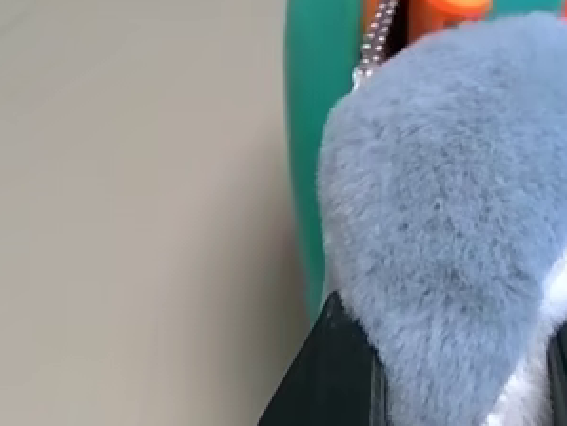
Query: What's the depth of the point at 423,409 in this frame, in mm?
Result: 99 millimetres.
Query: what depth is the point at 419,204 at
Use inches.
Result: 4.4 inches.
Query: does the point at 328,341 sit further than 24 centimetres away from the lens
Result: No.
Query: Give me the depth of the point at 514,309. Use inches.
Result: 3.9 inches.
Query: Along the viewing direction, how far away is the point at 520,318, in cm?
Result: 9.8 centimetres.
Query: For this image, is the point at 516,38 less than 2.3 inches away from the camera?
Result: No.
